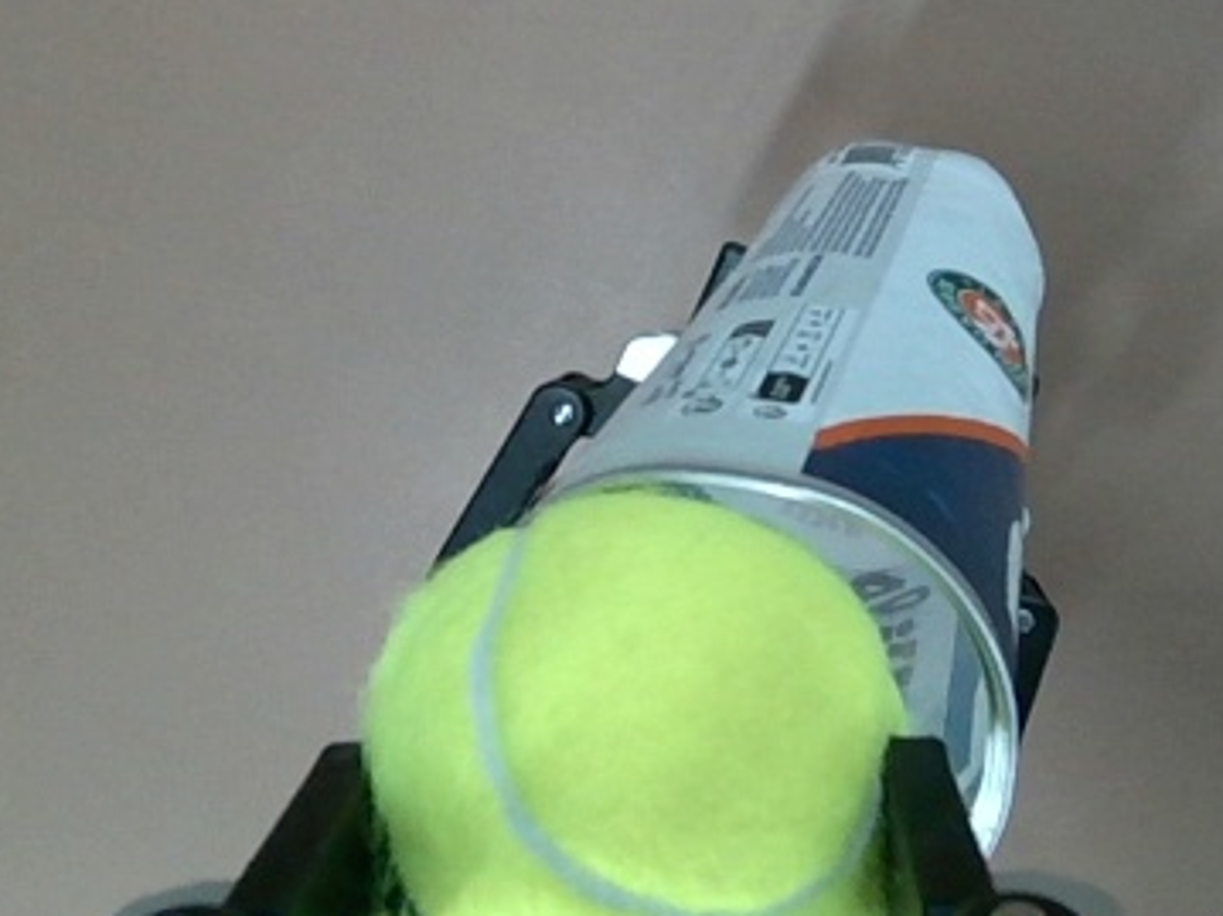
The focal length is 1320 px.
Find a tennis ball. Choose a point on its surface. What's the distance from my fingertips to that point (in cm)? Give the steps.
Where the fingertips would meet: at (632, 795), depth ≈ 16.4 cm
Tennis ball: at (631, 709), depth ≈ 13.9 cm
Ahead = object depth - fingertip depth = 13.9 - 16.4 = -2.5 cm
Right of the fingertips ≈ 0.2 cm
Down from the fingertips ≈ -1.8 cm
Total distance = √(ahead² + right² + down²) = √((-2.5)² + 0.2² + (-1.8)²) = 3.1 cm
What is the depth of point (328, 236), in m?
0.454
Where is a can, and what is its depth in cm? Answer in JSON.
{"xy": [843, 393], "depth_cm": 19.7}
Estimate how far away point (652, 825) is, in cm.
13.4
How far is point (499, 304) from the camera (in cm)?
44.8
